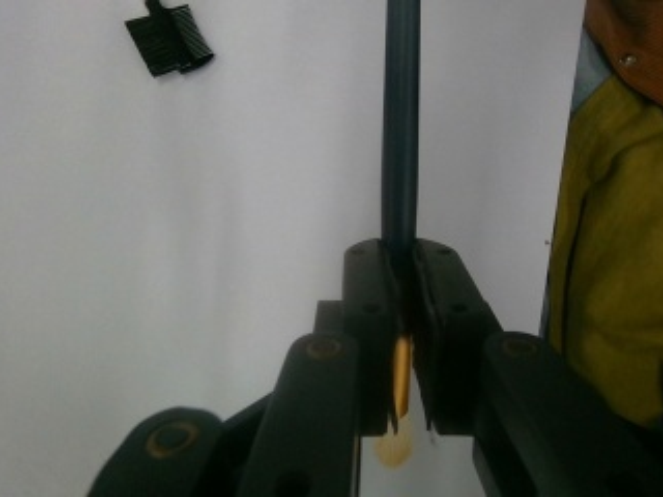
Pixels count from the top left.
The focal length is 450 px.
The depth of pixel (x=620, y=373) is 263 mm.
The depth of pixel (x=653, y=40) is 257 mm.
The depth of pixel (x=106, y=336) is 175 mm.
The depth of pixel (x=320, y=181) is 187 mm.
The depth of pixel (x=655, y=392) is 260 mm.
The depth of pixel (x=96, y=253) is 175 mm.
